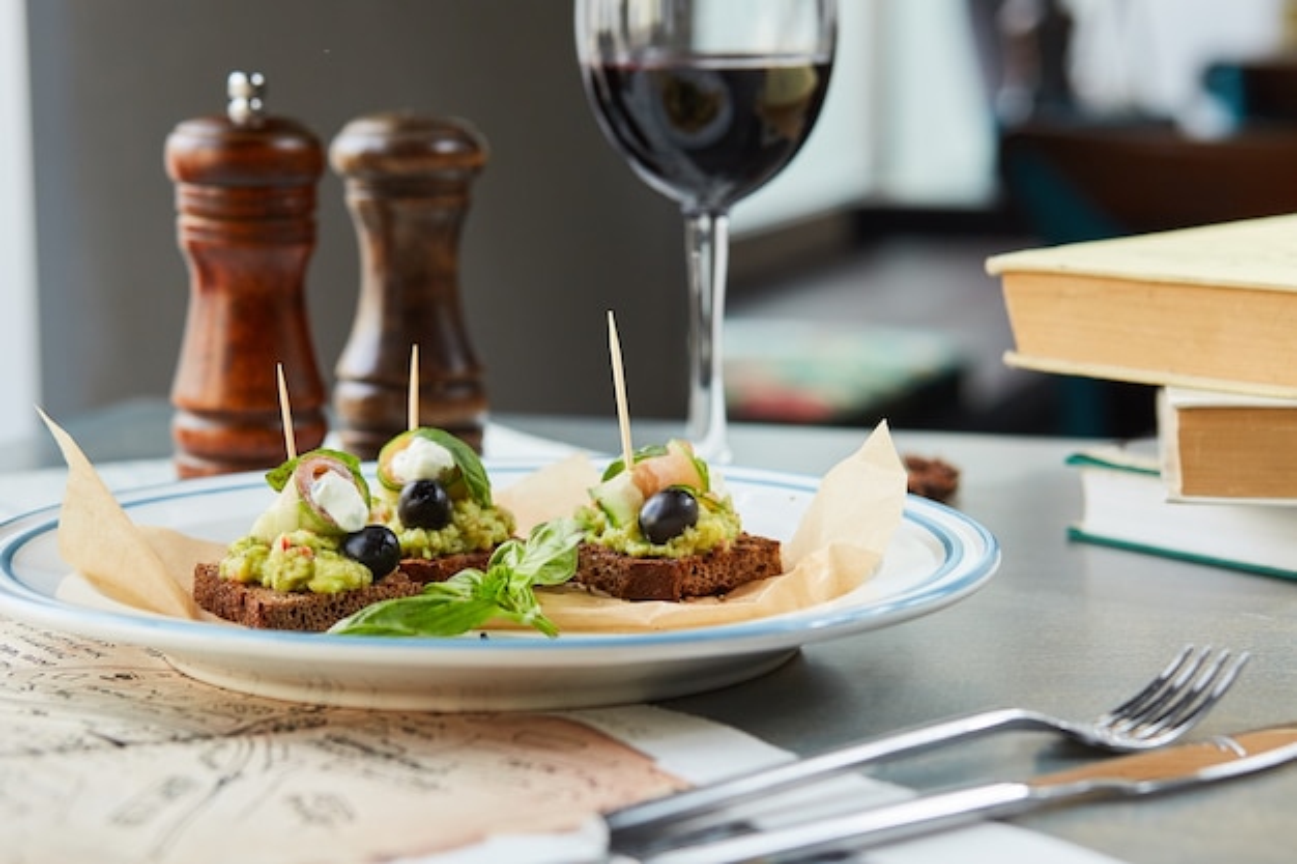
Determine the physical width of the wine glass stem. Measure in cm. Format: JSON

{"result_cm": 1.2}

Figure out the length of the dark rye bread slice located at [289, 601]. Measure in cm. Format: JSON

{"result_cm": 6.4}

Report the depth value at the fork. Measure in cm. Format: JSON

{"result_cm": 83.6}

